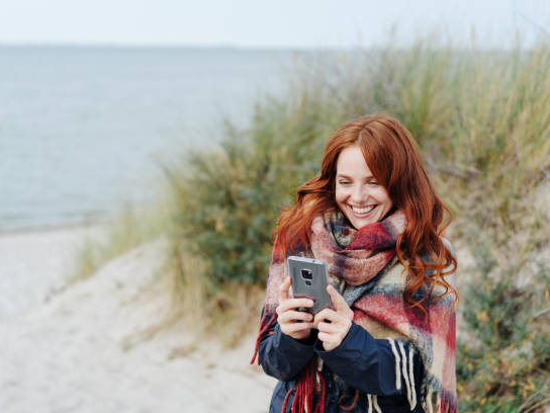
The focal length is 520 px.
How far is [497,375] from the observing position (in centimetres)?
286

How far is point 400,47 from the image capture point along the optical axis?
5064 mm

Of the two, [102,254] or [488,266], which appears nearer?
[488,266]

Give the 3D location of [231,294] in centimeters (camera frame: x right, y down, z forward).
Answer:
(-40, 80, 481)

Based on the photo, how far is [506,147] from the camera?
3.77m

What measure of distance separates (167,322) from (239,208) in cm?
140

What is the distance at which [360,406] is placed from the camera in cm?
165

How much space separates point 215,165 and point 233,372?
1.85 m

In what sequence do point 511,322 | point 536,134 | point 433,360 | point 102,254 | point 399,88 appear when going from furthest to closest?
point 102,254, point 399,88, point 536,134, point 511,322, point 433,360

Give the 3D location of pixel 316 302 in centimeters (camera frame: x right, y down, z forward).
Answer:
(12, 27, 147)

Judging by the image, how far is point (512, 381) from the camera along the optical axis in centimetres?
271

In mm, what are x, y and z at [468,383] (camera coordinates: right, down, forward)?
(1100, 1002, 2948)

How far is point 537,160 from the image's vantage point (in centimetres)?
318

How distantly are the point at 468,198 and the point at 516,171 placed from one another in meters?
0.37

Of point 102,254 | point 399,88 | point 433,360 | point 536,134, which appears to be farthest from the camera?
point 102,254

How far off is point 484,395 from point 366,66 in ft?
10.3

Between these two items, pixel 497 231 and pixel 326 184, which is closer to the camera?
pixel 326 184

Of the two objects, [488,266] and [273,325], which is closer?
[273,325]

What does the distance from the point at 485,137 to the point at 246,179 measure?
204cm

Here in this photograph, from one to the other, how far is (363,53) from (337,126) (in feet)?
3.39

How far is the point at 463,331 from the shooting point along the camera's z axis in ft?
11.0

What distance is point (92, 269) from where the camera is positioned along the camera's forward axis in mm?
7047

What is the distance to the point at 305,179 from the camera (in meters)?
4.41
